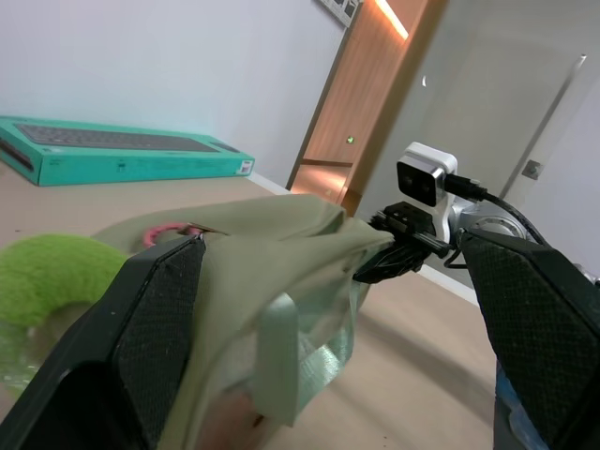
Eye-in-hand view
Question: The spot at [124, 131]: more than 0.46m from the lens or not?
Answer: yep

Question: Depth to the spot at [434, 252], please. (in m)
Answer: 0.33m

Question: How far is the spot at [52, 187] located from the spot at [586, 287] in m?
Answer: 0.57m

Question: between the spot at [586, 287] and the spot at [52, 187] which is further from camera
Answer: the spot at [52, 187]

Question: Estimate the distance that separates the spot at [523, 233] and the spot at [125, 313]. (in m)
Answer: 0.34m

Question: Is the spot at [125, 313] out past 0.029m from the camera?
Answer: yep

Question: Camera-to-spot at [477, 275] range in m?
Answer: 0.09m

